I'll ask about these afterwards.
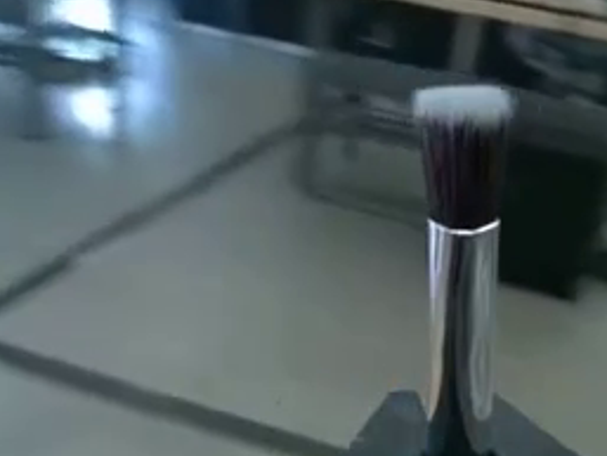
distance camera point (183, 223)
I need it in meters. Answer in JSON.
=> {"answer_m": 2.72}
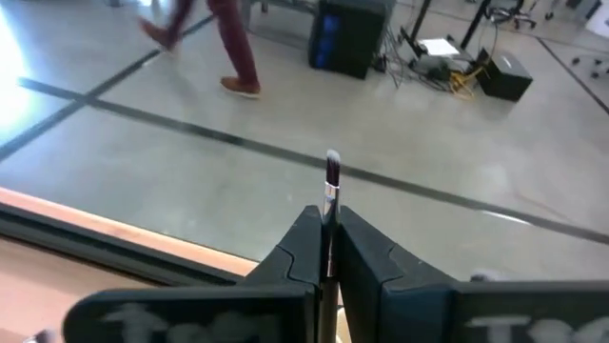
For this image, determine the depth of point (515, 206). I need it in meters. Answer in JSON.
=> {"answer_m": 1.63}
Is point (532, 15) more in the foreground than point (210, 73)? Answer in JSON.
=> {"answer": false}
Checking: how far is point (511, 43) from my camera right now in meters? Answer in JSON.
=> {"answer_m": 3.61}
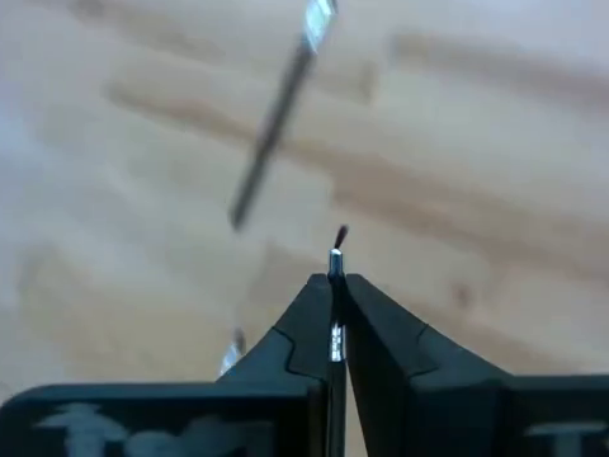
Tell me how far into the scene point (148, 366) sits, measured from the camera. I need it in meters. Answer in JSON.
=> {"answer_m": 0.20}
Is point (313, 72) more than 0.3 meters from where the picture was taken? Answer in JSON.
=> {"answer": false}
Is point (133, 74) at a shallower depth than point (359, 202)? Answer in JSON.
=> {"answer": false}
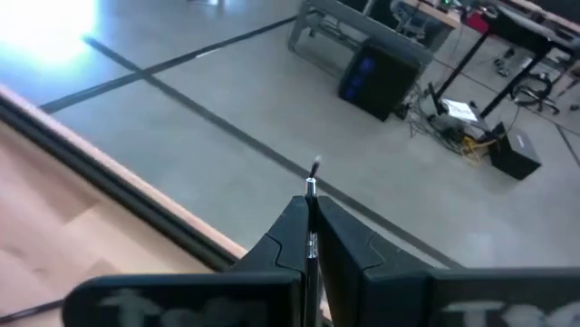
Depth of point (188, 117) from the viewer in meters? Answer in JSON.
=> {"answer_m": 1.73}
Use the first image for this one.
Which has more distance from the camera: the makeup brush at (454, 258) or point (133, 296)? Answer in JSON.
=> {"answer": "point (133, 296)"}
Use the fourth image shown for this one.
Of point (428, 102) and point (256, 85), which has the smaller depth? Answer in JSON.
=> {"answer": "point (256, 85)"}
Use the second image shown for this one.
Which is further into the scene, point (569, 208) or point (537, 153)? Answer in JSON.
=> {"answer": "point (537, 153)"}
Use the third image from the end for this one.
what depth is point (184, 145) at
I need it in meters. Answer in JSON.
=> {"answer_m": 1.57}
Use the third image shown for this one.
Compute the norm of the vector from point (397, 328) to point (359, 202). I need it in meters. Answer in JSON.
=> {"answer_m": 0.13}
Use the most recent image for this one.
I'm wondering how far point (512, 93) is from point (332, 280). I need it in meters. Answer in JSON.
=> {"answer_m": 3.66}
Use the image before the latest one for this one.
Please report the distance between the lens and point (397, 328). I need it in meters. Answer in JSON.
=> {"answer_m": 0.07}
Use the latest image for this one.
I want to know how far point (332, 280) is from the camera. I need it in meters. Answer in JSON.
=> {"answer_m": 0.08}
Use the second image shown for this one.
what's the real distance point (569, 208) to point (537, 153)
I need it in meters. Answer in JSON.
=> {"answer_m": 0.48}
